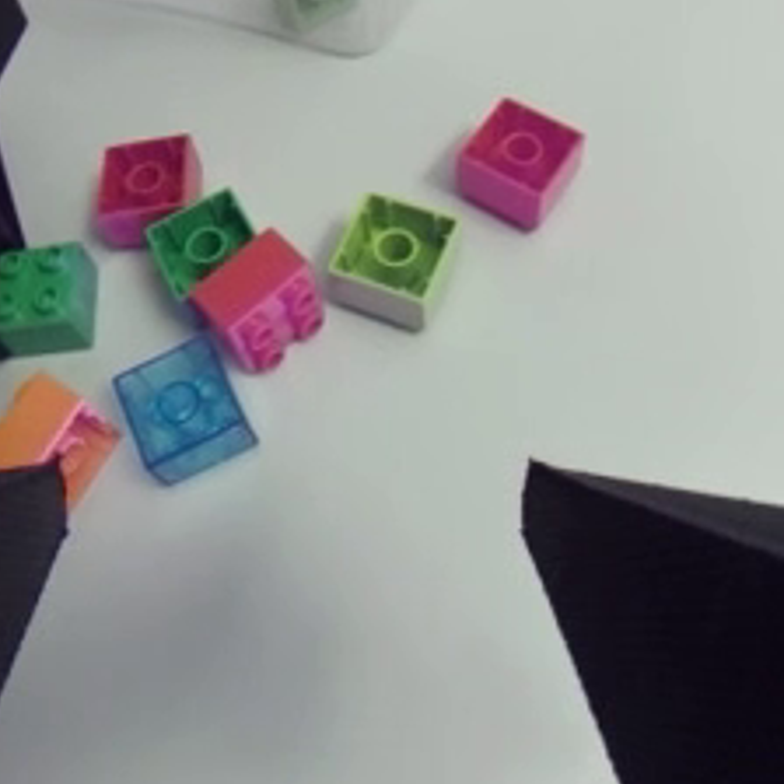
Q: How wide is the magenta brick seen at <519, 159> where the fingers would close on it? Tell me briefly.
A: Something like 3.5 cm.
Q: Distance of the magenta brick seen at <519, 159> relative to the lime brick seen at <393, 260>? Tell me briefly.
A: Looks like 5.7 cm.
Q: What's the camera depth reading for the magenta brick seen at <519, 159>? Answer in a sentence.
A: It's 25.8 cm away.
